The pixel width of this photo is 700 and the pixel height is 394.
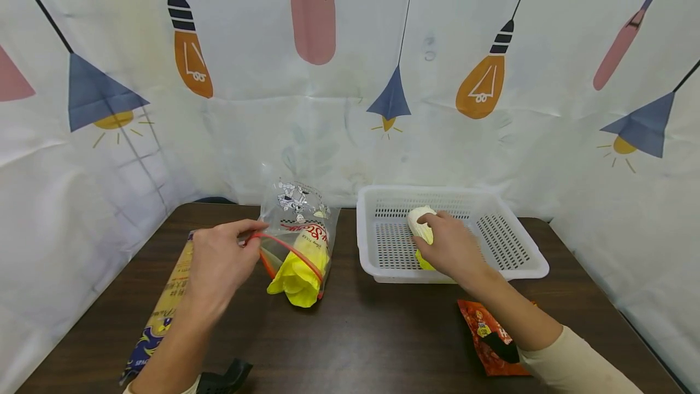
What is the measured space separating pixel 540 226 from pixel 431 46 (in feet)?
1.966

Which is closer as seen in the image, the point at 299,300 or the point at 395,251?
the point at 299,300

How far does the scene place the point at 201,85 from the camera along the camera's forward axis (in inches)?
19.06

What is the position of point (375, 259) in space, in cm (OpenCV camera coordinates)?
(3.4, 15.6, 57.1)

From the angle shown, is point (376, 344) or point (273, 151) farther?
point (273, 151)

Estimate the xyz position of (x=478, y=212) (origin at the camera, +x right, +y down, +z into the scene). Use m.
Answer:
(0.307, 0.045, 0.656)

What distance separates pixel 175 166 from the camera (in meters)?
0.608

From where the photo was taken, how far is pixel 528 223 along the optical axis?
73.3 centimetres

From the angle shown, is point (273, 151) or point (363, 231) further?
point (273, 151)

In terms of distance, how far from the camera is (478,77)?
455 millimetres

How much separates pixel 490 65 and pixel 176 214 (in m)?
0.799

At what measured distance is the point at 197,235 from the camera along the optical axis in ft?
1.042

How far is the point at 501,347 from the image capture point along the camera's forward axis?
0.376 metres

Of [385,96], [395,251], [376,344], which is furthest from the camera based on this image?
[395,251]

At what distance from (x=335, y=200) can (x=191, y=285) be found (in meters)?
0.426

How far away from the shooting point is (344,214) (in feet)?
2.284

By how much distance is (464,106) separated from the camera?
1.610 feet

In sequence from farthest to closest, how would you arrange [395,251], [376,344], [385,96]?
[395,251]
[385,96]
[376,344]

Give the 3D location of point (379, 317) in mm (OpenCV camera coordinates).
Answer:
(35, 247, 469)

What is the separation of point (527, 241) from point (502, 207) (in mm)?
104

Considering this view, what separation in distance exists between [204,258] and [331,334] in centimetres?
26.7

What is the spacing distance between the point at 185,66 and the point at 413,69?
0.429m

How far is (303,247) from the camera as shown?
0.485 metres
